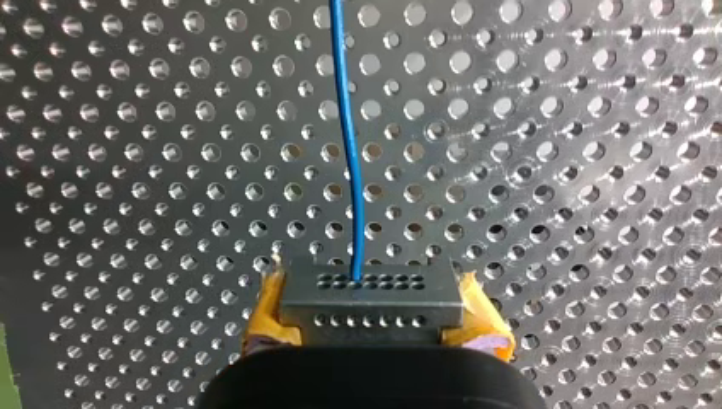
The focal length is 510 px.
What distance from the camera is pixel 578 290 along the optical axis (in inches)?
10.07

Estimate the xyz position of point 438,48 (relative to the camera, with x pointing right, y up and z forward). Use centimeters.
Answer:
(3.3, 7.5, 22.6)

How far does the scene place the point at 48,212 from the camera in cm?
27.6

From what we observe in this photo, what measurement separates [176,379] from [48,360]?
8.0 cm

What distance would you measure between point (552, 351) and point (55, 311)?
279mm

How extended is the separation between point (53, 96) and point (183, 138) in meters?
0.067

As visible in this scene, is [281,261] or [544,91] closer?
[544,91]

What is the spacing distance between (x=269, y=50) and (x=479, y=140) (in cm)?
10.5

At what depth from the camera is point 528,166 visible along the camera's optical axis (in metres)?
0.238

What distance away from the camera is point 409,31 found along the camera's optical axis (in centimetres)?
22.5

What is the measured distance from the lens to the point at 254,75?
0.239 metres

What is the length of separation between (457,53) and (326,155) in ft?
0.251

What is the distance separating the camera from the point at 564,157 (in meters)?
0.235

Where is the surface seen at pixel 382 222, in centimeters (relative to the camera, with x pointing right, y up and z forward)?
(1.0, -0.2, 25.6)

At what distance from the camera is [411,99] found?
0.769ft

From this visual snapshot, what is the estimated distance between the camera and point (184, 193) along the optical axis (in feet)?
0.871

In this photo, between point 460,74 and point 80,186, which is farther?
point 80,186

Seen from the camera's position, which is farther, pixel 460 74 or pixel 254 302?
pixel 254 302

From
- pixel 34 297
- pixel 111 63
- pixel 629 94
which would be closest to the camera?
pixel 629 94

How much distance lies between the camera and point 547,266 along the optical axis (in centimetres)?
25.3

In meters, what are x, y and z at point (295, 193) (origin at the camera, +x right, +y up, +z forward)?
(-0.034, 0.013, 0.260)

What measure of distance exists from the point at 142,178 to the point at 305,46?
10.8 cm

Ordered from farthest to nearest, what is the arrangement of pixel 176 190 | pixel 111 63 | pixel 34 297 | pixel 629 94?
pixel 34 297
pixel 176 190
pixel 111 63
pixel 629 94
